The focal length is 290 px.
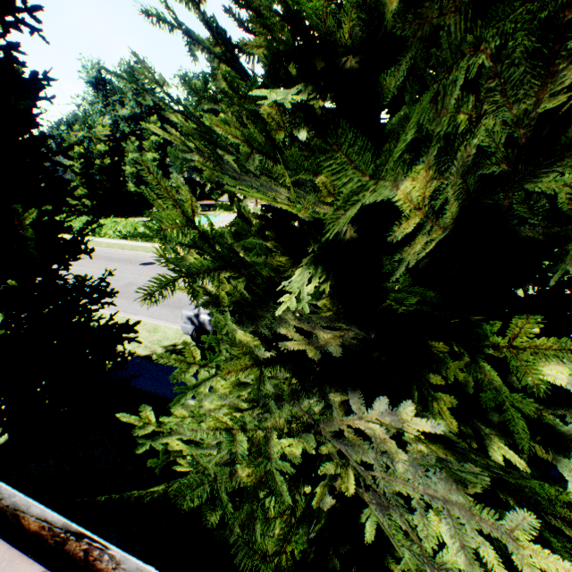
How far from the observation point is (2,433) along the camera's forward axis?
448 centimetres

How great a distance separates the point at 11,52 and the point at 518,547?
7.23m

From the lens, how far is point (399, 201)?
2.85ft

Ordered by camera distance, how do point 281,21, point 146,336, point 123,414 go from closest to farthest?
point 281,21, point 123,414, point 146,336

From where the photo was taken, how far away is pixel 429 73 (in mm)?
660

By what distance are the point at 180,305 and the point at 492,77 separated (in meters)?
13.1

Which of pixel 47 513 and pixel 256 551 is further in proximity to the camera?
pixel 47 513

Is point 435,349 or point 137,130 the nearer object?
point 435,349

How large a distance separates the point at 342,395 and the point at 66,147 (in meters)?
6.60

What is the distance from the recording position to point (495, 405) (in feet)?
6.75

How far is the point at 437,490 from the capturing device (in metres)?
1.35

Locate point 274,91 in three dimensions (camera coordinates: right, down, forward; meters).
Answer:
(-0.04, -0.70, 1.03)

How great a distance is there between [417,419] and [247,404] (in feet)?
6.37

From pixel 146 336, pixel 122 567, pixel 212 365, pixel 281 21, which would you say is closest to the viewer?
pixel 281 21

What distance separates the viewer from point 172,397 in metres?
6.08

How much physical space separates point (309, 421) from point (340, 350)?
608 millimetres

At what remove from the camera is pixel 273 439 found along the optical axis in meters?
1.66

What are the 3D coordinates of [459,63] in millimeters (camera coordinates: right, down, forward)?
(420, -536, 690)

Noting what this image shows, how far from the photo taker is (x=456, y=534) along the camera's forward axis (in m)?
1.23

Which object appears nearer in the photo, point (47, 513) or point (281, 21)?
point (281, 21)

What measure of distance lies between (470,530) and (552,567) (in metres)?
0.26

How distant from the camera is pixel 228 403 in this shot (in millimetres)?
2932

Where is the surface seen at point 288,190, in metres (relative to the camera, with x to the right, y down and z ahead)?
(0.01, -0.54, 1.61)
